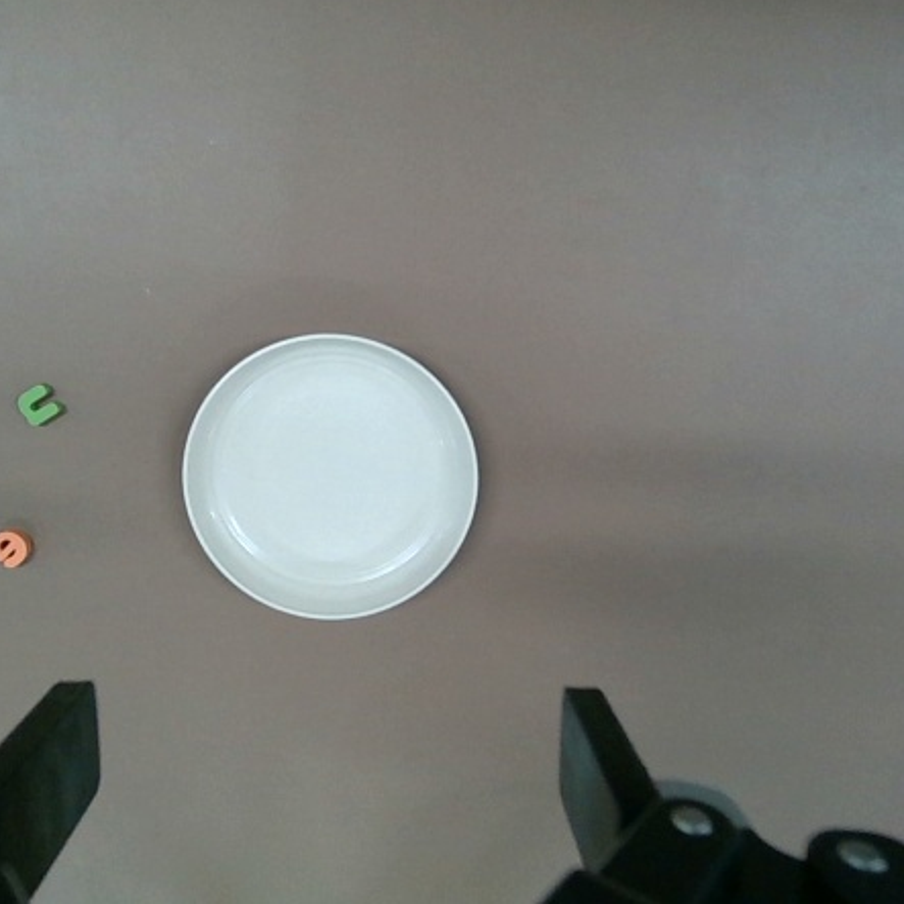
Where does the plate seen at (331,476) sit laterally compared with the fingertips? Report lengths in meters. About 0.025m left, I think.
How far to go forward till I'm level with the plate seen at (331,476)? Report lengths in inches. 15.2in from the fingertips.
